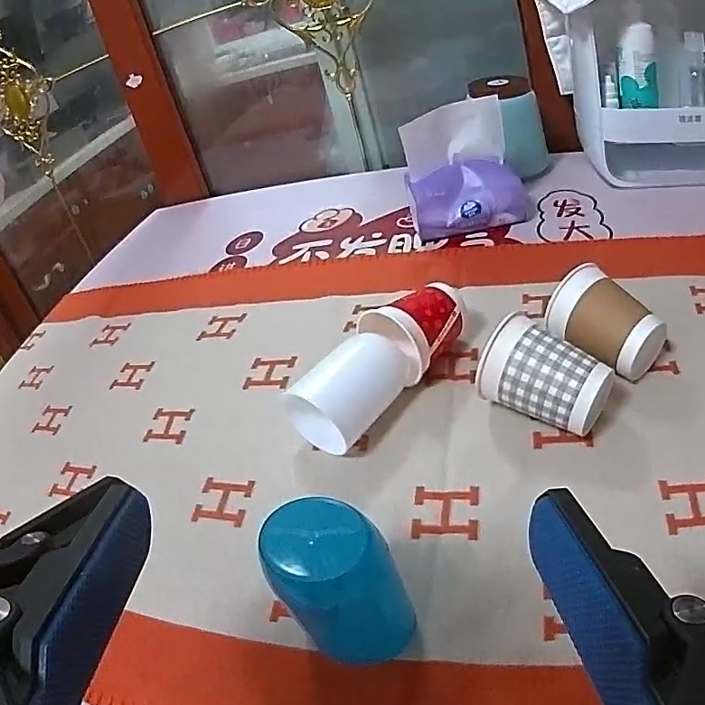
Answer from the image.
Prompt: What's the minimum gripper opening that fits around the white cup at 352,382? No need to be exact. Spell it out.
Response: Six centimetres.

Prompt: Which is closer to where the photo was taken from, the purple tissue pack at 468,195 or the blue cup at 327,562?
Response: The blue cup.

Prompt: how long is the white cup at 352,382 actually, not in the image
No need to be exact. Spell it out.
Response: Eleven centimetres.

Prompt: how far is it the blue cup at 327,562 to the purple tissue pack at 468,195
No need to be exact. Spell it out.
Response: Fifty-one centimetres.

